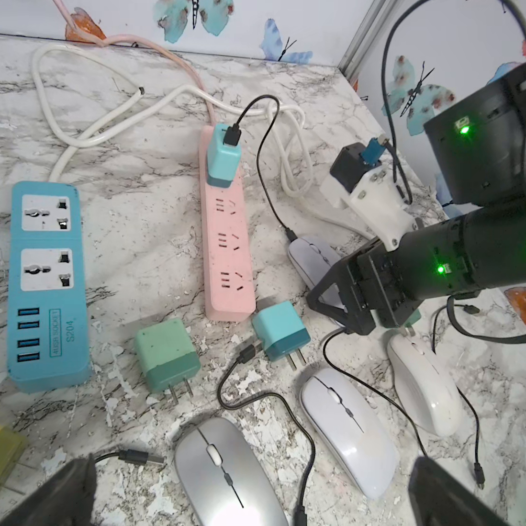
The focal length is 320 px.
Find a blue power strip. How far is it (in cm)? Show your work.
Location: (46, 294)
Edge pixels: (37, 182), (50, 390)
Size in pixels = √((50 − 37)² + (390 − 182)²) = 208 px
Physical size ≈ 16.1 cm
Depth = focal length × physical size / size in pixels = 320 × 16.1 / 208 = 24.8 cm
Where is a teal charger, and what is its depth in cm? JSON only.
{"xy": [221, 154], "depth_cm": 31.5}
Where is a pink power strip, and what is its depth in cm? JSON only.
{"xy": [226, 254], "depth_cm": 31.5}
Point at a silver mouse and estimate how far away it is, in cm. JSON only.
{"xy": [229, 487], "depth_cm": 23.2}
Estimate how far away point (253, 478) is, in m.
0.239
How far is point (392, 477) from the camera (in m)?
0.293
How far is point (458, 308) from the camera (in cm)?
45.9
